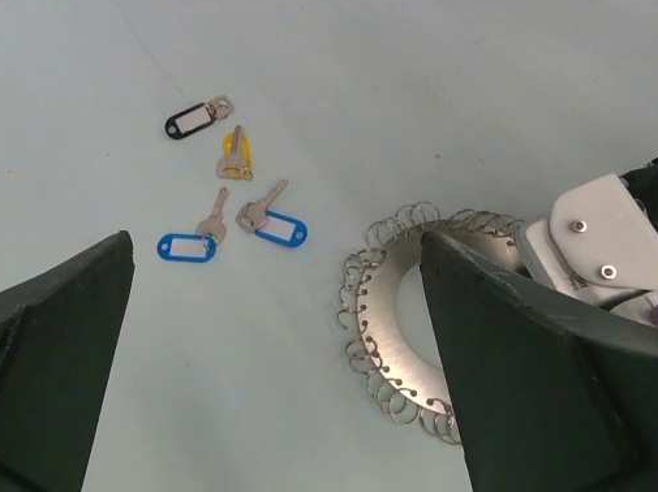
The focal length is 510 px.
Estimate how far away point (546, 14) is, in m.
0.49
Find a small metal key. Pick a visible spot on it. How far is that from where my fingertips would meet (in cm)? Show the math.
Where the fingertips would meet: pixel (274, 244), depth ~ 14.9 cm
Small metal key: pixel (252, 218), depth ~ 41.0 cm
Ahead = object depth - fingertip depth = 41.0 - 14.9 = 26.1 cm
Right of the fingertips ~ -2.1 cm
Down from the fingertips ~ 1.0 cm
Total distance = sqrt(ahead**2 + right**2 + down**2) = sqrt(26.1**2 + (-2.1)**2 + 1.0**2) = 26.2 cm
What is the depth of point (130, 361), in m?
0.37
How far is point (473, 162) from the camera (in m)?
0.42
